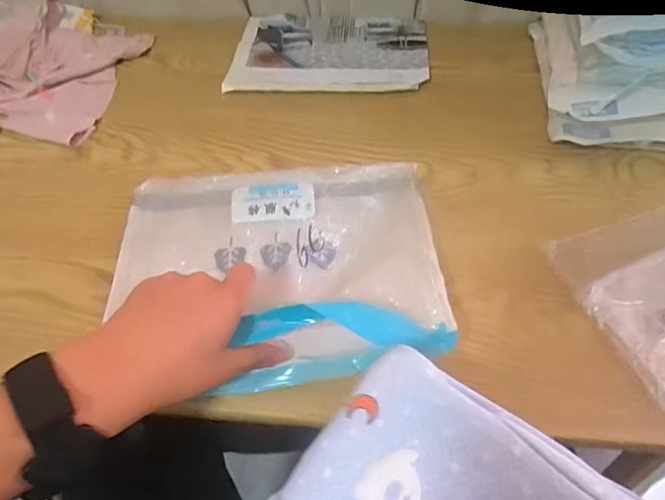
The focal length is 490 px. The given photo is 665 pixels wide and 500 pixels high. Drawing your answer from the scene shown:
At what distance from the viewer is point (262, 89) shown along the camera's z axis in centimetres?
62.5

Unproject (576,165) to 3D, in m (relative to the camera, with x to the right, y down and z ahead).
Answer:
(0.262, -0.090, 0.521)

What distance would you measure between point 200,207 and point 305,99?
21.3 centimetres

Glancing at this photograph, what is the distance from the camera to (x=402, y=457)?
10.63 inches

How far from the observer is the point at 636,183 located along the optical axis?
506 millimetres

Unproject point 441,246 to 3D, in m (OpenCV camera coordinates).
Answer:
(0.101, -0.003, 0.452)

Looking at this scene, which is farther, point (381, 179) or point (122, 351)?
point (381, 179)

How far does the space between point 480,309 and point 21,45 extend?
28.09 inches

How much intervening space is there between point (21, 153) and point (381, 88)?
1.429 feet

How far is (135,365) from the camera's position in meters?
0.279

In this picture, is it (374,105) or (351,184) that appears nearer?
(351,184)

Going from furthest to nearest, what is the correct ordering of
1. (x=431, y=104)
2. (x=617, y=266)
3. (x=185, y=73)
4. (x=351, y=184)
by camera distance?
(x=185, y=73), (x=431, y=104), (x=351, y=184), (x=617, y=266)

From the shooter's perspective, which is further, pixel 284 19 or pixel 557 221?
pixel 284 19

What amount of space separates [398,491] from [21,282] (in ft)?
1.249

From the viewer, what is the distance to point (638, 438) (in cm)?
35.6

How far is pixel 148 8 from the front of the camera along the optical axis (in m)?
0.752

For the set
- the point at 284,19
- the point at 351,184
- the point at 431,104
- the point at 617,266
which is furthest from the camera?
the point at 284,19

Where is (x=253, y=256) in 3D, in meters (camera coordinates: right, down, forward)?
(-0.074, 0.006, 0.457)

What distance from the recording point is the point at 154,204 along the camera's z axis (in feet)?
1.602

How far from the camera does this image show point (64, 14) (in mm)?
758

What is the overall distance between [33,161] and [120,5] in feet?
1.089

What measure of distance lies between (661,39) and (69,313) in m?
0.603

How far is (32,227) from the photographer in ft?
1.579
